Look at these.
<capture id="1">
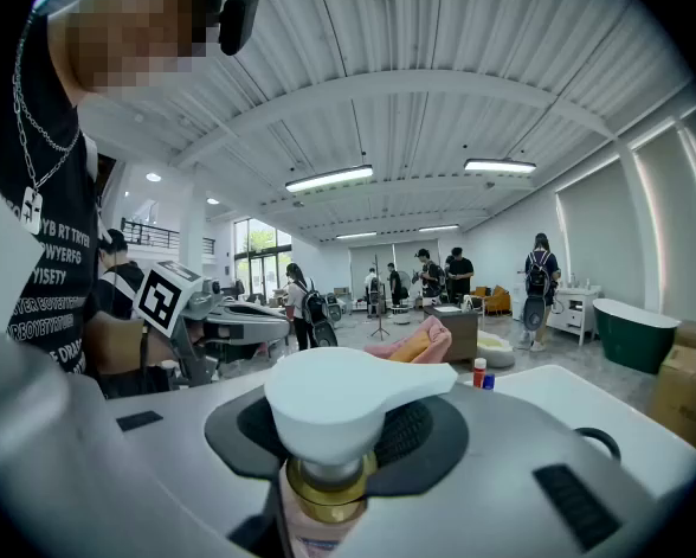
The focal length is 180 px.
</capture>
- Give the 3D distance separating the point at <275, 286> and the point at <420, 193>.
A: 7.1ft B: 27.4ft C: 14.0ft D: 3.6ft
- C
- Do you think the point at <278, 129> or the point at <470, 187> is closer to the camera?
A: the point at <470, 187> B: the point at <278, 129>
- B
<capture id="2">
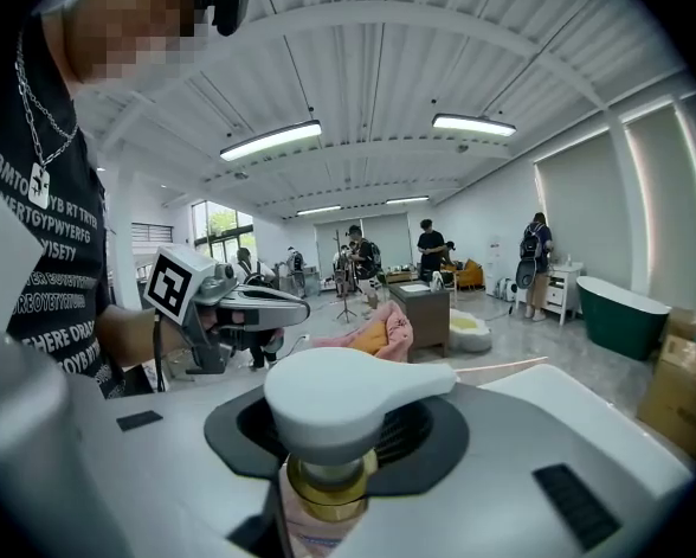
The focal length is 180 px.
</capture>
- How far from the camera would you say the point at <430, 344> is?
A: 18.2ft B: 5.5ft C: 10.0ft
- B
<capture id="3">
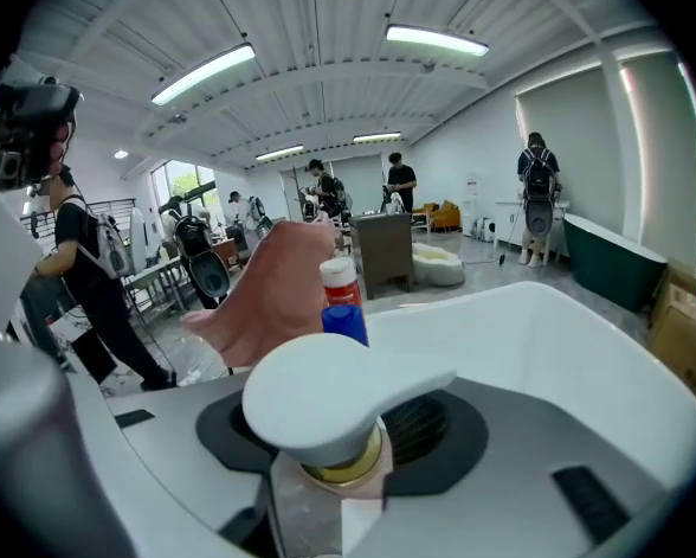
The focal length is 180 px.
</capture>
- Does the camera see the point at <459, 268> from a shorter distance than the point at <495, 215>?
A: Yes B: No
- A
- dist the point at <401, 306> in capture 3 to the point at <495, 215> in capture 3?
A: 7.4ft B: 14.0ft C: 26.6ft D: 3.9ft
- A
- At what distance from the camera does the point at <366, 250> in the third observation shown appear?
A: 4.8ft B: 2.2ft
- A
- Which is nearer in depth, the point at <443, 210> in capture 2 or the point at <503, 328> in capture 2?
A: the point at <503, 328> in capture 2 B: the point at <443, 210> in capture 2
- A
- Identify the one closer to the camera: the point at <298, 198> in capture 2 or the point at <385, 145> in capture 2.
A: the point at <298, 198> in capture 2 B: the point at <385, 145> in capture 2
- B
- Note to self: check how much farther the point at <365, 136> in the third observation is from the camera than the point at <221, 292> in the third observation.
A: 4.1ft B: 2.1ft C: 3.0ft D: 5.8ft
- D
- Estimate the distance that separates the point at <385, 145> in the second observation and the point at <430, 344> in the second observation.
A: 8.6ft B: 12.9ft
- A
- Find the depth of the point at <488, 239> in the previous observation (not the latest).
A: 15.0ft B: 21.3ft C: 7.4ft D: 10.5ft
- D
